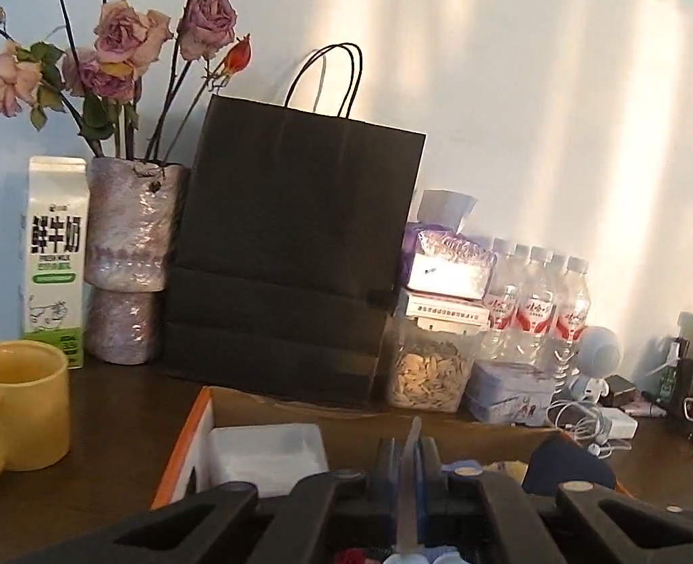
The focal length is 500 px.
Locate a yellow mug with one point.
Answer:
[17,406]

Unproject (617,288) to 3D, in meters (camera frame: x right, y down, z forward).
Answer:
(0.444, 0.003, 0.745)

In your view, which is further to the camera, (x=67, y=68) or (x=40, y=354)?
(x=67, y=68)

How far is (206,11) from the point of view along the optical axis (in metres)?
0.44

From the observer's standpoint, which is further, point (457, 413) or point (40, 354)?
point (457, 413)

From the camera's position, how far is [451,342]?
1.959 feet

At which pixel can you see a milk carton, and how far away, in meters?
(55, 254), 0.482 meters

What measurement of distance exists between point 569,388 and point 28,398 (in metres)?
0.72

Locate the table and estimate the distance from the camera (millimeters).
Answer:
(108, 450), 387 millimeters

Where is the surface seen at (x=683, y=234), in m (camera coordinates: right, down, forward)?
(0.585, -0.098, 0.741)

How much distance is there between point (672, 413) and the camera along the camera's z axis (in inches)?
28.11

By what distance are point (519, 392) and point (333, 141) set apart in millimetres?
382

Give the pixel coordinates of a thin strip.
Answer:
(409, 498)

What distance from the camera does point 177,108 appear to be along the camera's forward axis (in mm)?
594

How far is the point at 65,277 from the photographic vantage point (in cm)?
49.6

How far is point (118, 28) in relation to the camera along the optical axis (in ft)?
1.31

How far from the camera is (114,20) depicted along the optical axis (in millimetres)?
397

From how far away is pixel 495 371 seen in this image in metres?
0.62

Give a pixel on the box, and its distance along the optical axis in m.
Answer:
(189, 450), 0.304 m

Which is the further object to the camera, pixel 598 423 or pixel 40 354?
pixel 598 423

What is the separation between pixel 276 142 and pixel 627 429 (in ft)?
1.95

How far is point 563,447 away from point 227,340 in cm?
39.4
